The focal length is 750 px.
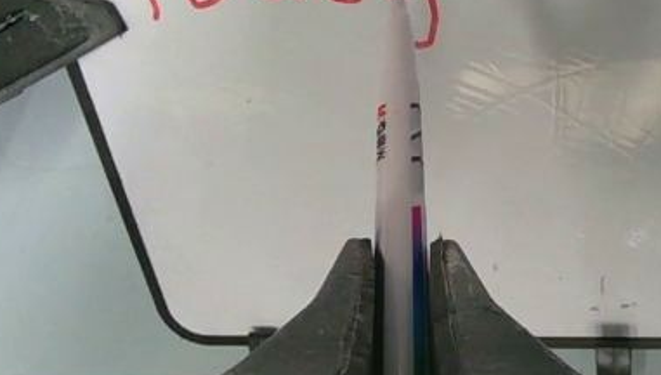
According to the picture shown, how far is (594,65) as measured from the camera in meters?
0.238

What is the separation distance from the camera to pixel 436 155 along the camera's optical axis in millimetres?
276

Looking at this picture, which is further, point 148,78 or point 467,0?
point 148,78

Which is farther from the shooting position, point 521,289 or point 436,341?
point 521,289

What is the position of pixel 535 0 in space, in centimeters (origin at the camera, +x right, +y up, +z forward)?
(6.7, 6.1, 23.5)

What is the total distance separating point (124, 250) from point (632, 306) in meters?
0.276

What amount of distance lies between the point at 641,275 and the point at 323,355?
214mm

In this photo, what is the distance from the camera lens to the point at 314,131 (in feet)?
0.949

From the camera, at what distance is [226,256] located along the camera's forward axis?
0.336 meters

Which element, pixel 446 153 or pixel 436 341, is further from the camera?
pixel 446 153

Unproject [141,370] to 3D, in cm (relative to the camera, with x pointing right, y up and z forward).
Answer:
(-9.6, -9.4, 39.7)

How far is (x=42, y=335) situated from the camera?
43.1 centimetres

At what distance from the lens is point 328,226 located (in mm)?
309

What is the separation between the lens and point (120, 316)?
0.415 metres

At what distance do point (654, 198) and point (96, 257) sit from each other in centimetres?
30.8

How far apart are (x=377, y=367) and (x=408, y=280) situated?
0.018 m

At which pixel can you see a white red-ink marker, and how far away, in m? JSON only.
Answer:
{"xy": [398, 171], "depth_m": 0.148}

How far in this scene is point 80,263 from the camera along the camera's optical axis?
0.440 meters
